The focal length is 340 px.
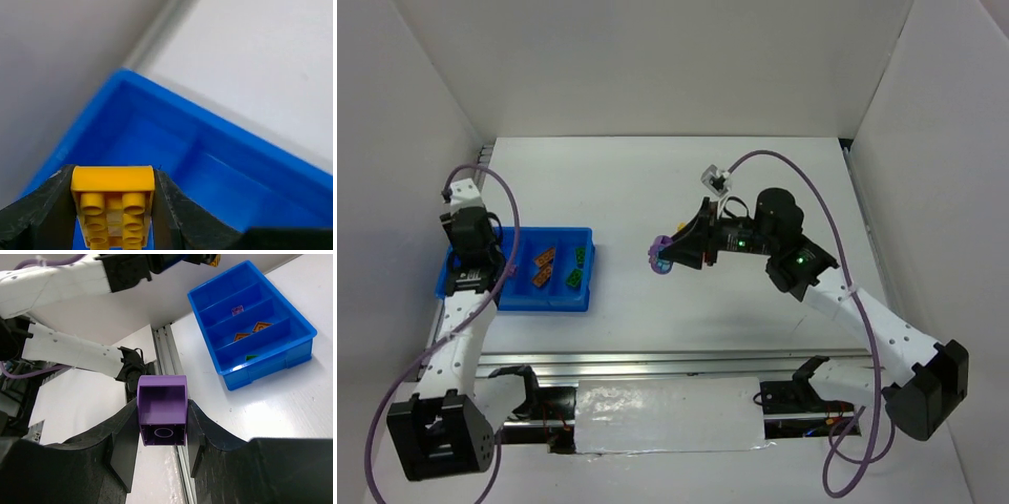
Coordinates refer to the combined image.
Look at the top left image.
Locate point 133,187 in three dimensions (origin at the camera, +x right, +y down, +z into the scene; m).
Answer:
(-0.012, 0.023, 0.124)

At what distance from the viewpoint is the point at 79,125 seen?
0.290 metres

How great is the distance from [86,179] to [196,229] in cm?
5.8

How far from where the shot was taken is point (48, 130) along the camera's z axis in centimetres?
37.8

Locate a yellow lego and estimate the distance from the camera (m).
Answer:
(112, 205), 0.130 m

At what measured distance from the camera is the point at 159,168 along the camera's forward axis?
1.145 feet

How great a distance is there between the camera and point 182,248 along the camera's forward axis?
0.062 m

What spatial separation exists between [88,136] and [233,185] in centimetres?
14.8

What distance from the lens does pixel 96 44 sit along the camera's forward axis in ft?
1.283

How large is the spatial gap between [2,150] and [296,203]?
0.288 meters

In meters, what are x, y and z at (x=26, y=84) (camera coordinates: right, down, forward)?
(-0.136, -0.040, 0.318)

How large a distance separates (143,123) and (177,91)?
56 millimetres

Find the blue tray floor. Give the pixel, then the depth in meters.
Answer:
(257, 189), 0.332 meters

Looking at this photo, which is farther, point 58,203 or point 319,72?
point 319,72

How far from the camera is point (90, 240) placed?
147 mm

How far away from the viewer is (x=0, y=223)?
0.261 feet

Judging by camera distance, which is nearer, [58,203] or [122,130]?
[58,203]

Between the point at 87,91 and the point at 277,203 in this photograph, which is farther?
the point at 87,91

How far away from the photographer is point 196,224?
0.280 ft
